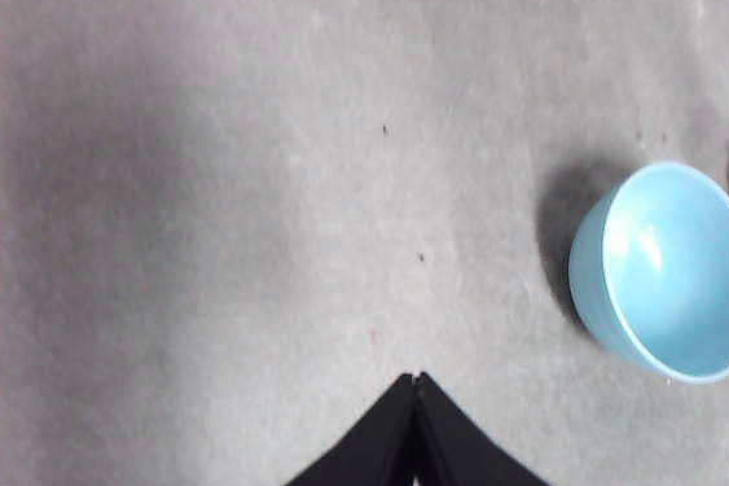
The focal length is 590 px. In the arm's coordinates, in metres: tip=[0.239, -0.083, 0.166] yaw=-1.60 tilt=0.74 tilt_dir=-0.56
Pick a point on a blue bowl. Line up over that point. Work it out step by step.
Blue bowl: pixel (664, 271)
Going straight down, the gripper lands at: (265, 424)
Error right in the picture ≈ 0.245 m
Error up in the picture ≈ 0.096 m
Picture right, in the arm's axes = (cos(yaw), sin(yaw)) = (cos(-1.60), sin(-1.60)) = (-0.029, -1.000)
Picture up, in the arm's axes = (-sin(yaw), cos(yaw)) = (1.000, -0.029)
Move = error right · picture right + error up · picture up = 0.245 · (-0.029, -1.000) + 0.096 · (1.000, -0.029) = (0.089, -0.248) m
Goal = tip + move = (0.239, -0.083) + (0.089, -0.248) = (0.328, -0.331) m
Length of the move = √(0.089² + (-0.248)²) = 0.263 m
Lined up before the move (within 0.02 m)? 0.263 ≥ 0.02, so no
